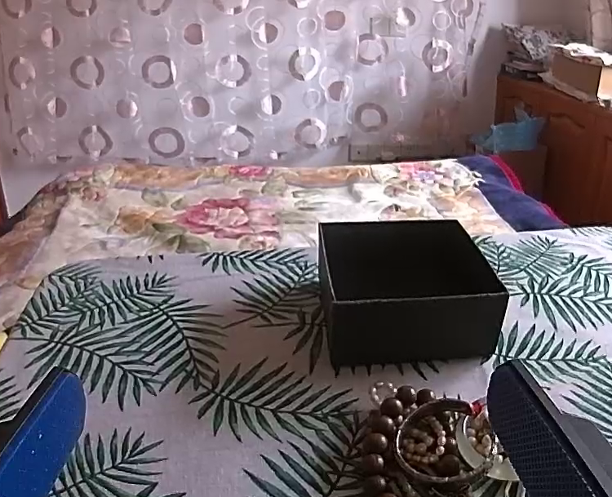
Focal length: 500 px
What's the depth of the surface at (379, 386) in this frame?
I'd estimate 12.7 in.
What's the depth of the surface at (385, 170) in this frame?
I'd estimate 60.9 in.
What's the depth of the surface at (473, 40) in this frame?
I'd estimate 84.4 in.
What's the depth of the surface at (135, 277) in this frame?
I'd estimate 18.4 in.
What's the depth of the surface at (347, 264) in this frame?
I'd estimate 17.4 in.
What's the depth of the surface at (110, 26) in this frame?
I'd estimate 74.2 in.
